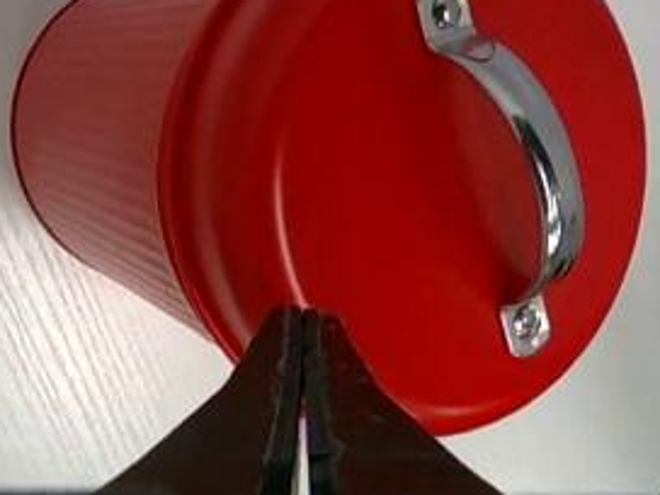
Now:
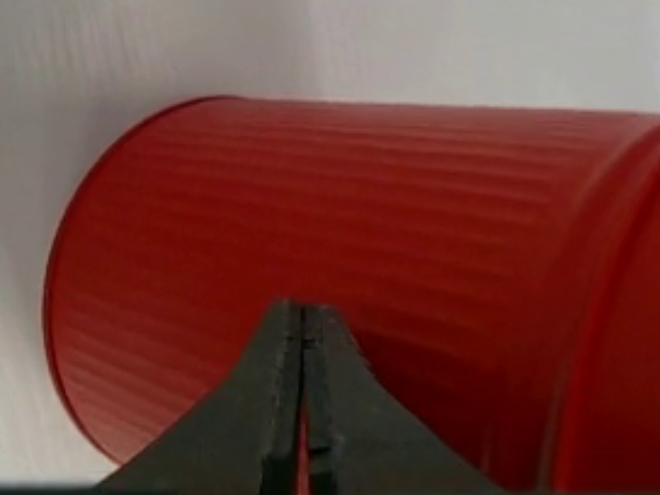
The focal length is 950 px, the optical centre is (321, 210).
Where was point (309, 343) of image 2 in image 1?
on the gripper
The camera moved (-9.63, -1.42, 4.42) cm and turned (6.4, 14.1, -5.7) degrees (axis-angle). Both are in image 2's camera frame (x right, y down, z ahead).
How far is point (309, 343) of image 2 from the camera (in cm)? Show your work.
Match in image 1: it moves with the camera, so can't triangulate
Estimated depth ≈ 12.6 cm
